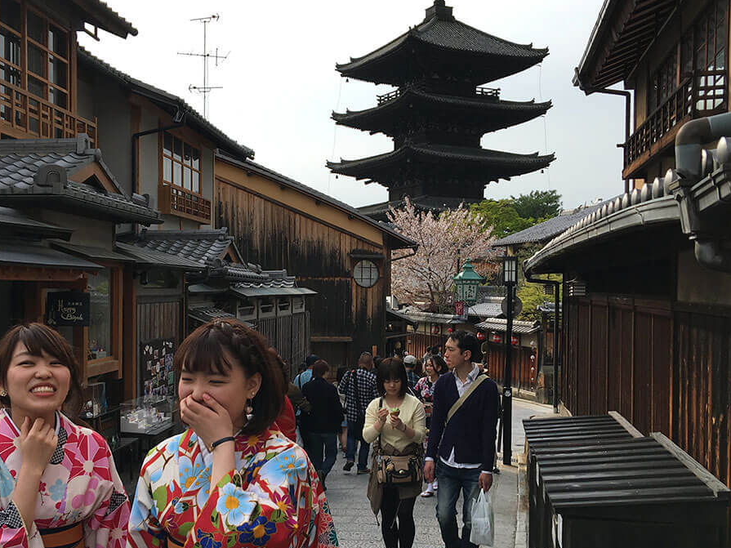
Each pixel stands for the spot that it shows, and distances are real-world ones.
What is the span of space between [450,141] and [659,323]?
1487 inches

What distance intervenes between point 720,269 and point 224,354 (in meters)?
2.28

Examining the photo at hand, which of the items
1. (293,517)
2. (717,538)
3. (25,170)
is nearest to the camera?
(293,517)

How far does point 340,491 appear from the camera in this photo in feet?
35.5

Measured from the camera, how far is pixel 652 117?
9927 mm

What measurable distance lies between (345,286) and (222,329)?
73.3 feet

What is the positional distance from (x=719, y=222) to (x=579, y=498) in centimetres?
141

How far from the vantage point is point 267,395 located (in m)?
2.66

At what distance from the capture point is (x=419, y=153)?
42232mm

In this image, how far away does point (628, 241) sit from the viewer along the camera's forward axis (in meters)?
6.93

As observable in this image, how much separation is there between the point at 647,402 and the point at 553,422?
1643 mm

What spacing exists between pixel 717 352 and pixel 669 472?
156 cm

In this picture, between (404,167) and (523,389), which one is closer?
(523,389)

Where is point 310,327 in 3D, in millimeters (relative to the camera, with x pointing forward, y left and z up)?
(24216, 1707, -1694)

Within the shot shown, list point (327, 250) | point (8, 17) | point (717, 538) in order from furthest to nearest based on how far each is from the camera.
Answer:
point (327, 250) → point (8, 17) → point (717, 538)

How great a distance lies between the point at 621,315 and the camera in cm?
864

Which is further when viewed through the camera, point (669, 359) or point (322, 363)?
point (322, 363)

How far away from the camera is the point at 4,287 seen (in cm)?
1054

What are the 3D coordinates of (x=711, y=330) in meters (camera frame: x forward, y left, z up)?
(5.37, -2.36, -0.39)

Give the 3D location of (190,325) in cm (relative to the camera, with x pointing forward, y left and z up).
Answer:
(1379, 311, -92)

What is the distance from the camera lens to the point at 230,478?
2.41 metres

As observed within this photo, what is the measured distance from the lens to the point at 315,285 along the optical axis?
2450cm
